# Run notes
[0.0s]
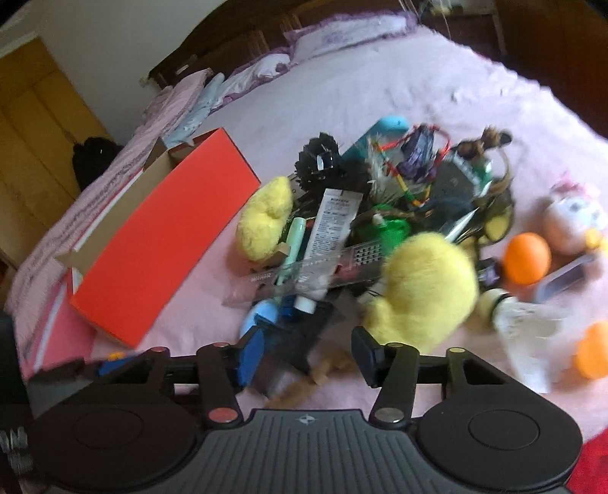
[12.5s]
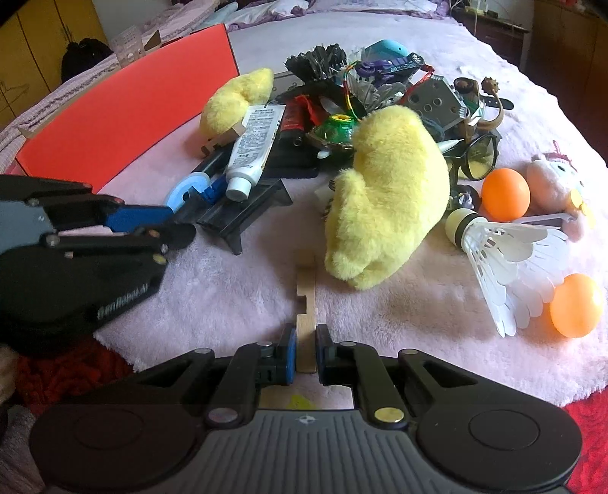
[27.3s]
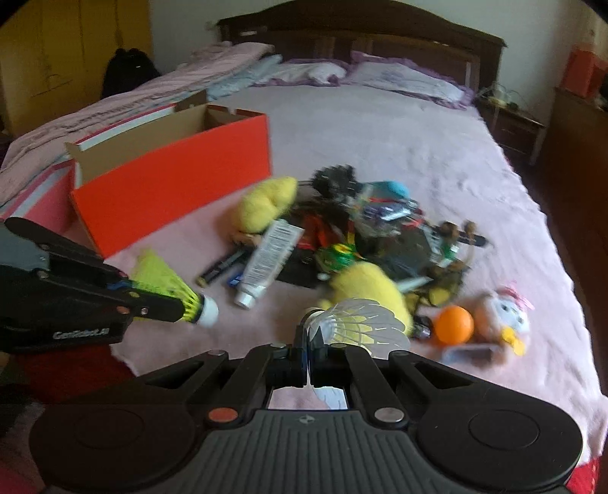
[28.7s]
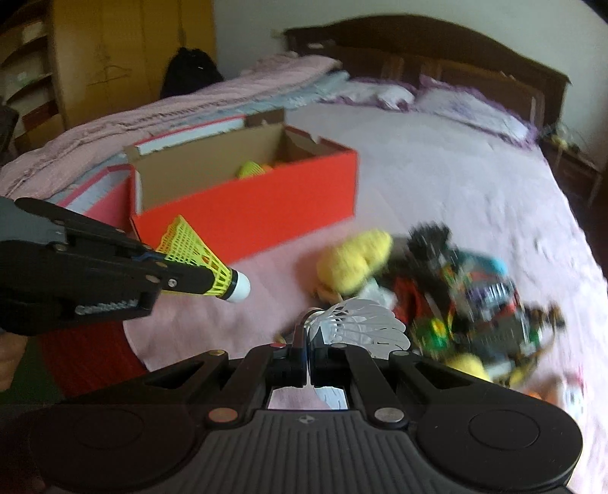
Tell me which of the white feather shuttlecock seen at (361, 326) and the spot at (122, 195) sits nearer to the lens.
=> the white feather shuttlecock seen at (361, 326)
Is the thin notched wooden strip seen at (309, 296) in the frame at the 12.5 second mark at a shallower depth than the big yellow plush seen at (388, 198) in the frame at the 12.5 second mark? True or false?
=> false
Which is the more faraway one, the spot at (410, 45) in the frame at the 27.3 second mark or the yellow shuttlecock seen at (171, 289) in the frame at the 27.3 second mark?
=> the spot at (410, 45) in the frame at the 27.3 second mark
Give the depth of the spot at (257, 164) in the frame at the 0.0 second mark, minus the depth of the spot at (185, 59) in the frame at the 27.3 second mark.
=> -1367 mm
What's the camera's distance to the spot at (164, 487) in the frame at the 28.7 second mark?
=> 32 mm
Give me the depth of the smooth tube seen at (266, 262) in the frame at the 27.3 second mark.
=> 315 mm
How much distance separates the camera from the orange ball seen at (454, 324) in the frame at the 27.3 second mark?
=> 244 mm
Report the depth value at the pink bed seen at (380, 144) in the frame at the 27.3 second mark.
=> 649 mm
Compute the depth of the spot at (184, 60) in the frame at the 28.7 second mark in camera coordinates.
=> 1844 mm
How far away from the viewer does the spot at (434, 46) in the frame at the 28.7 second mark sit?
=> 1275 mm
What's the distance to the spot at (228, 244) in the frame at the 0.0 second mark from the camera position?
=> 386 mm
